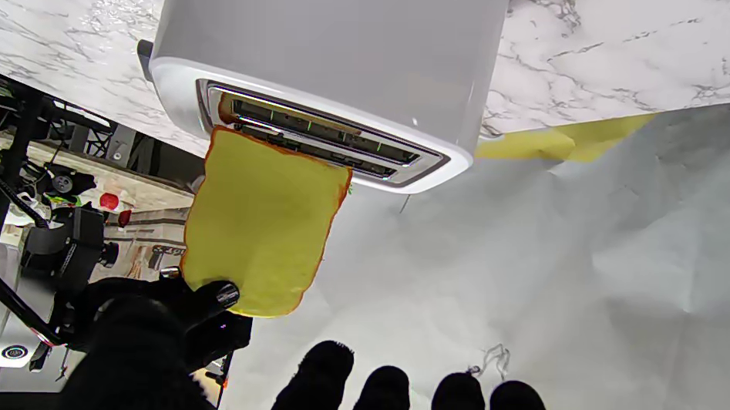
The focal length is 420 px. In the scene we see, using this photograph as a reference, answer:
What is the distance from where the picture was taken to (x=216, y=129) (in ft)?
0.99

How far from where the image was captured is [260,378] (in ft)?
3.33

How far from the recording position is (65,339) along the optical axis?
27.0 centimetres

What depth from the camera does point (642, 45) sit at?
1.292 ft

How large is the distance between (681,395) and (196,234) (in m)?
0.69

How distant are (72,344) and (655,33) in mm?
522

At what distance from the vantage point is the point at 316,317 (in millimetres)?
982

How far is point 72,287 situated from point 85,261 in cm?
2.2

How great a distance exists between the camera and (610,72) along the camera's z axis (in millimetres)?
438

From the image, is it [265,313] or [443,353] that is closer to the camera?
[265,313]

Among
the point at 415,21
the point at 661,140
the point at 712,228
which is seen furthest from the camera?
the point at 661,140

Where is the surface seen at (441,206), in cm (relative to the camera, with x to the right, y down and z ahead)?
(16.3, 0.5, 91.9)

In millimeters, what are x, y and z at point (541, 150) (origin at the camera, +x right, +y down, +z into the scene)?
(343, -103, 847)

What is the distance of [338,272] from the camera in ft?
3.24

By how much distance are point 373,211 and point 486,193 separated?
259mm

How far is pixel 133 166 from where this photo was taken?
5.233 ft

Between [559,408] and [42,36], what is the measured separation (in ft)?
3.21

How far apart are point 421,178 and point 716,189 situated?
2.037 ft

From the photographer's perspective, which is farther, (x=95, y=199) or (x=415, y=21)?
(x=95, y=199)

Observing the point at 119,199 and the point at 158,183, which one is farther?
the point at 119,199

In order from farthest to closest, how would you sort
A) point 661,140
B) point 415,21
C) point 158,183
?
point 158,183 > point 661,140 > point 415,21

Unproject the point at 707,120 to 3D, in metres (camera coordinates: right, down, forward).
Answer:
(0.583, -0.142, 0.750)

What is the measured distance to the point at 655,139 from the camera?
2.625ft
